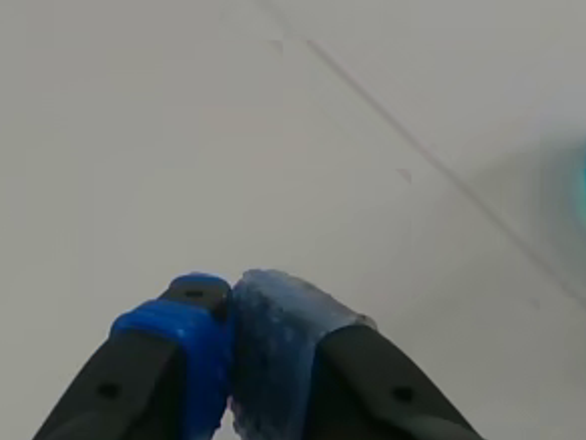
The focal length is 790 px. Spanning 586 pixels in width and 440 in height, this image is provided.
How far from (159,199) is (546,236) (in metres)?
0.16

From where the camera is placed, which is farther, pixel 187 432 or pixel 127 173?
pixel 127 173

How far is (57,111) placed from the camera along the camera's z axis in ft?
1.29

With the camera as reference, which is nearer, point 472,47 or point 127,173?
point 127,173

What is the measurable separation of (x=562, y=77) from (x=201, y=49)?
0.558 ft

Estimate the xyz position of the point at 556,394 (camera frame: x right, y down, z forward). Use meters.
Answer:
(0.091, 0.061, 0.289)

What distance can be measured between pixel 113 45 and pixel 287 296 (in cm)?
34.4

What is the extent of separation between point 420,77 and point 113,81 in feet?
0.49

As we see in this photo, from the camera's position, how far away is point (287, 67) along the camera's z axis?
0.40 meters

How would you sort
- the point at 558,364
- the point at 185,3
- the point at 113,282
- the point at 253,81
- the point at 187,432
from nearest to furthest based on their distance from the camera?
the point at 187,432
the point at 558,364
the point at 113,282
the point at 253,81
the point at 185,3

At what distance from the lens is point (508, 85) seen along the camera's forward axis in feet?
1.24

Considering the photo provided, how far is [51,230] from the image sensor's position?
1.140 feet

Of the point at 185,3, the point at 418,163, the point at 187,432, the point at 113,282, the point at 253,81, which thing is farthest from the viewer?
the point at 185,3

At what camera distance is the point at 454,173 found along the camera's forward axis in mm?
351

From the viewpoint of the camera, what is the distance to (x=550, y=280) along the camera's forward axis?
12.46 inches

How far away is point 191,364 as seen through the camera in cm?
9.5

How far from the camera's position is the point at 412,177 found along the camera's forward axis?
13.85 inches

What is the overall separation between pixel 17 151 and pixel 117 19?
0.330 feet

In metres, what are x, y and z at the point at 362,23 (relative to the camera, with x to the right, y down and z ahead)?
(0.033, -0.097, 0.412)

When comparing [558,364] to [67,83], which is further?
[67,83]

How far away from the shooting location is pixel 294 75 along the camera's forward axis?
1.292 feet

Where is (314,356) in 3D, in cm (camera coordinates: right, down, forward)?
(0.2, 1.6, 9.2)

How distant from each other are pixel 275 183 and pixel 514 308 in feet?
0.37
